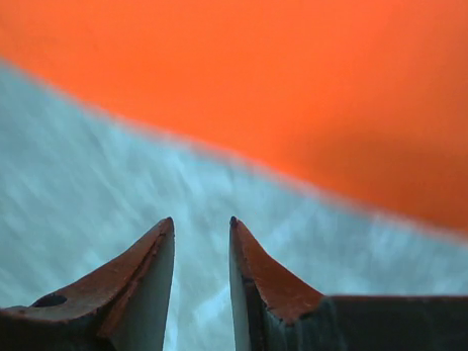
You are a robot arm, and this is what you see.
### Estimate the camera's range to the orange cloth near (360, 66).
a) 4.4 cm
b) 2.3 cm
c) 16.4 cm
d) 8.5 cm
c)

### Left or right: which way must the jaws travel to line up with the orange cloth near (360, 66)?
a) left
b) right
b)

